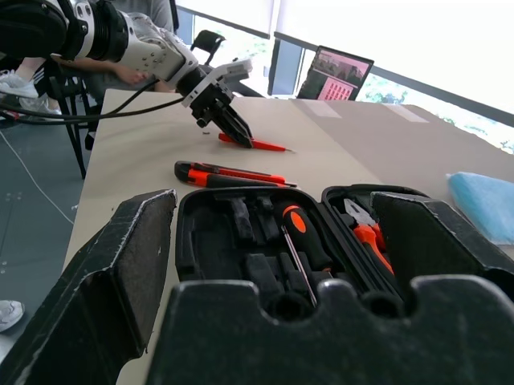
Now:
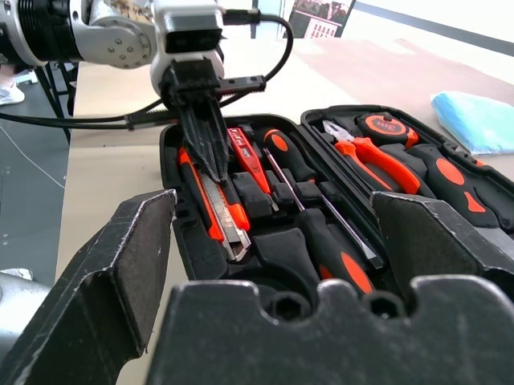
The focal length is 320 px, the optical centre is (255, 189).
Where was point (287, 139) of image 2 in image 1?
[306, 219]
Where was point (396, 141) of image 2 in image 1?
hidden
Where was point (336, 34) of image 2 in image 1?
[351, 96]
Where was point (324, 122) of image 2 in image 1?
[346, 200]
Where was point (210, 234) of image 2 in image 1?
hidden
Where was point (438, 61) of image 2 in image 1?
[452, 133]
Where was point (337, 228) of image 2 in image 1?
hidden
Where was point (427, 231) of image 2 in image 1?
on the gripper
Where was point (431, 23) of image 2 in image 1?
[444, 94]
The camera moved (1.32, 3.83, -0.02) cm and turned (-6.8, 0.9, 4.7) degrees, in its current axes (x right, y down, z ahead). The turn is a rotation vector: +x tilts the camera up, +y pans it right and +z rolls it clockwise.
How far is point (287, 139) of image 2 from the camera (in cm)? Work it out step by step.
In image 1: (306, 219)
Lens distortion: small
Corrected for the turn = (306, 219) rotated by (6.8, -0.9, -4.7) degrees = (301, 177)
Shift in y = 177 - 139 = 38 px
Pixels from centre = 177 - 189 = -12 px
Depth = (focal length * move down - pixels from centre * move ahead) / shift = (320 * 3.83 - (-12) * (-0.02)) / 38 = (1225.6 - 0.24) / 38 = 1225.36 / 38 = 32.2 cm
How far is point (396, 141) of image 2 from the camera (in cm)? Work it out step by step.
In image 1: hidden, so can't triangulate
Depth ≈ 34.3 cm
